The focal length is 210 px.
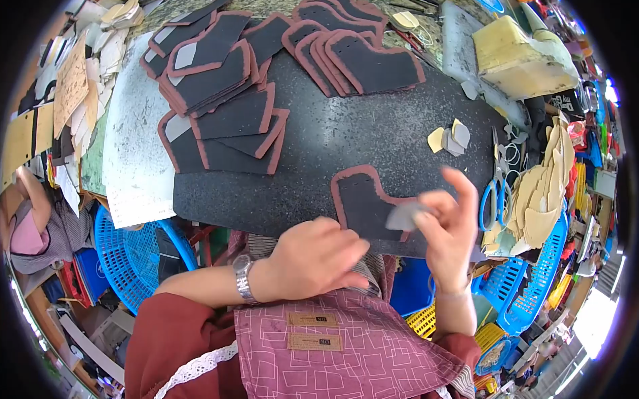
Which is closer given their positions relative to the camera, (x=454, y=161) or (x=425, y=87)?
(x=425, y=87)

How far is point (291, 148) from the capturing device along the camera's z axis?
0.247 metres

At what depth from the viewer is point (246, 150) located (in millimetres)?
224

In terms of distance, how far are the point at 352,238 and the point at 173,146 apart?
0.251 meters

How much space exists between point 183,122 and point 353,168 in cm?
22.9

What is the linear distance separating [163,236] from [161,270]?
115 millimetres

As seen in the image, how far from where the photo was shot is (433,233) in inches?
6.99

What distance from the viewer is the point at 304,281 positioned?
185mm

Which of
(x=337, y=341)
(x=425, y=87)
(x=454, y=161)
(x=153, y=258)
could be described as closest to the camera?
(x=337, y=341)

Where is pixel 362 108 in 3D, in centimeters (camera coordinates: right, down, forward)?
(5.5, -11.7, 24.5)

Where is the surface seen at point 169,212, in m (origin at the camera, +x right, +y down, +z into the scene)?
(-0.232, 0.019, 0.261)

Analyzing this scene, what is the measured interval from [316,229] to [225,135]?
155 millimetres

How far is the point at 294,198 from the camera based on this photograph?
26.1 cm

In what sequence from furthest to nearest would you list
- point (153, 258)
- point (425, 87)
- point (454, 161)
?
point (153, 258)
point (454, 161)
point (425, 87)

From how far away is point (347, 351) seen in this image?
0.174m

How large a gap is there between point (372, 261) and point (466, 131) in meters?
0.302

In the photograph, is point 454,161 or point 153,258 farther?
point 153,258

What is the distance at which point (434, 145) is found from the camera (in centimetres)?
26.1

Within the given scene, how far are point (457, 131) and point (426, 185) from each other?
0.325 feet

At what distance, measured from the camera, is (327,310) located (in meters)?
0.219

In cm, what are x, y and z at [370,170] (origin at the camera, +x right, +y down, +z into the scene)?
(6.5, -3.7, 25.8)

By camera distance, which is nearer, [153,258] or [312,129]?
[312,129]

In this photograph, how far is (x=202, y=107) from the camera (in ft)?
0.679
